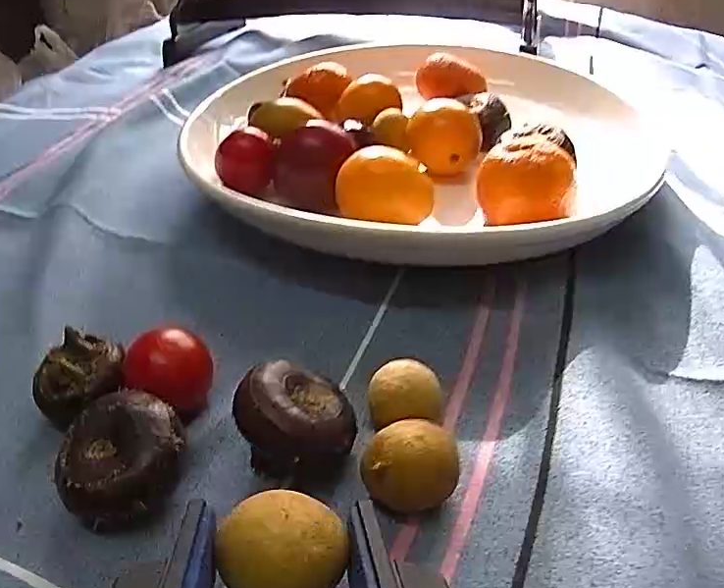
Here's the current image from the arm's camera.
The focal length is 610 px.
<question>Is the white plate at (606, 156) in front of the small yellow fruit at (281, 547), as seen from the camera? Reply YES or NO.</question>
<answer>NO.</answer>
<question>I'd like the distance from the camera to the spot at pixel (271, 163). In mm, please.</question>
<answer>284 mm, roughly.</answer>
<question>In terms of distance from the camera, by what margin does the spot at pixel (442, 158) exceed the spot at pixel (201, 507) (mm)?</question>
<answer>Approximately 182 mm.</answer>
